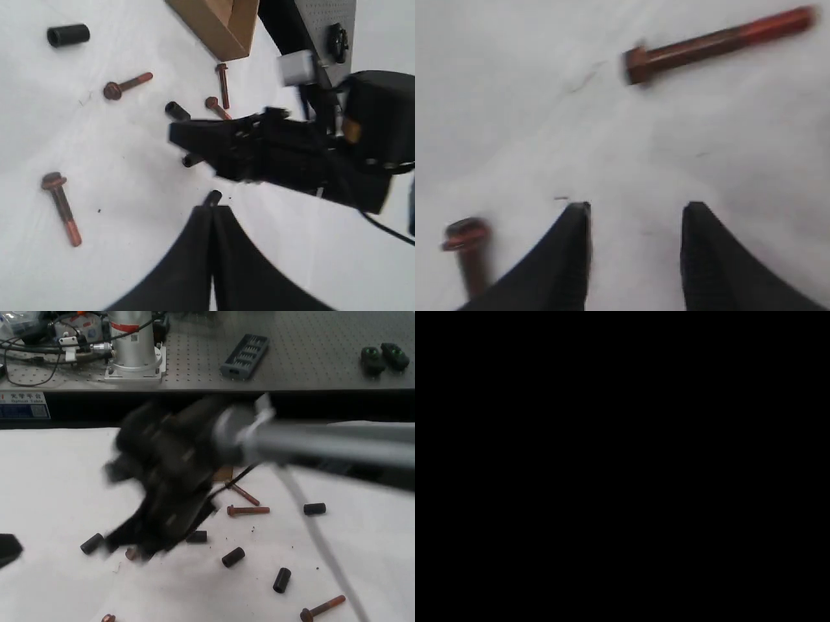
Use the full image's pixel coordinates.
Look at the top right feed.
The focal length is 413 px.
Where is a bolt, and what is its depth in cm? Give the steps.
Location: (716, 41)
Edge pixels: (624, 68), (816, 13)
Apparent span = √((816 − 624)² + (68 − 13)²) = 200 px
Real span ≈ 8.6 cm
Distance = focal length × real span ÷ apparent span = 413 × 8.6 ÷ 200 = 17.8 cm
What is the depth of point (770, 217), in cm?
19.5
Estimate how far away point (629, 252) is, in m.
0.207
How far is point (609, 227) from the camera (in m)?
0.208
